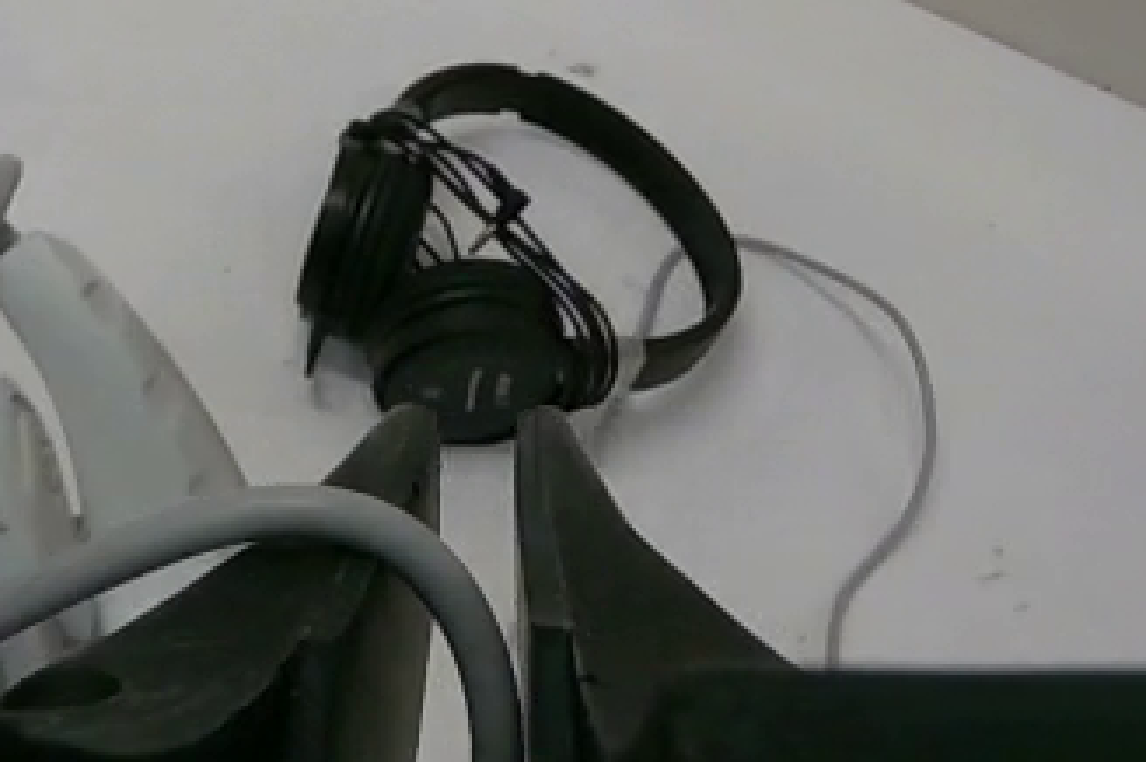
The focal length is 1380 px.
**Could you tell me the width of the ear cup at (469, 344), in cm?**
It measures about 6.3 centimetres.

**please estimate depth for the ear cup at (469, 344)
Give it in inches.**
The depth is 17.7 inches.

